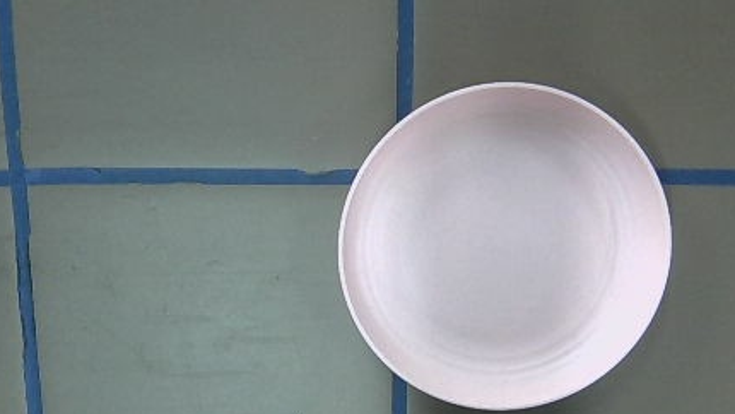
the bowl breadth	0.195 m
measured depth of the bowl	0.490 m
